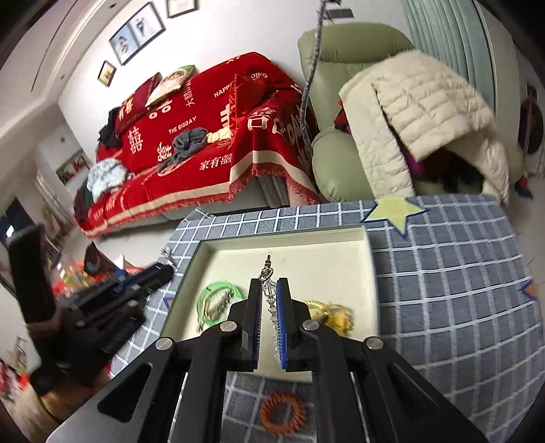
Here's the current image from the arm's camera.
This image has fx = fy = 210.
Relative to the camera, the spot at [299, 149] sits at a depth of 868 millimeters.
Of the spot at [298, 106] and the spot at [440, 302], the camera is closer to the spot at [440, 302].
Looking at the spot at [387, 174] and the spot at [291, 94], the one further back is the spot at [291, 94].
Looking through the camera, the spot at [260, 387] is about 202 millimeters away.
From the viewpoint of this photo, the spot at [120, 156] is 1745 millimeters away.
